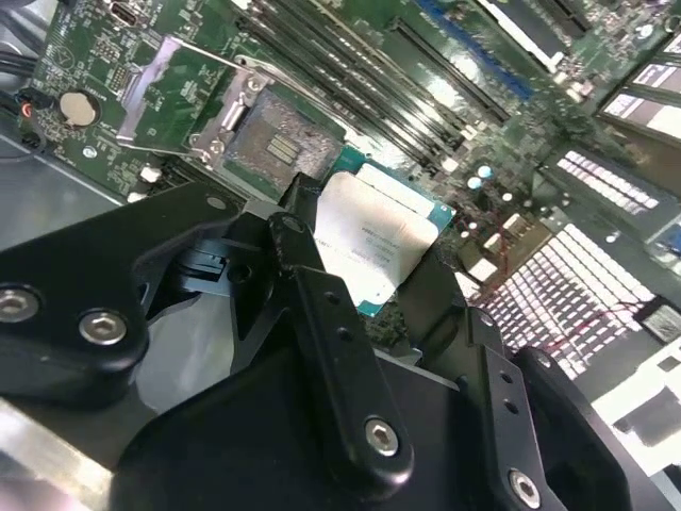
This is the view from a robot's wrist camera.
Tell me how far it is between the surface at (509, 192) and the surface at (665, 98). Report lengths in meters. Round it. Answer: 0.10
Tell me how far it is between the surface at (581, 369) and the surface at (161, 306). Report lengths in meters. Round it. Answer: 0.19
Tell me how far it is between the surface at (645, 243) and the surface at (345, 407). Report lengths in meters. Round it. Answer: 0.18
Determine whether the surface at (645, 243) is positioned at a distance of less than 0.096 metres from the camera. Answer: No.
Can you tell if the surface at (161, 306) is closer to the camera than the surface at (345, 407)? Answer: No.
Camera-to-surface at (665, 98) range? Report lengths in meters. Round it. Answer: 0.22
Quick one: depth of the surface at (505, 352)? Report lengths in meters. Round it. Answer: 0.12
Which is closest to the camera between the surface at (509, 192) and the surface at (581, 369)? Answer: surface at (581, 369)
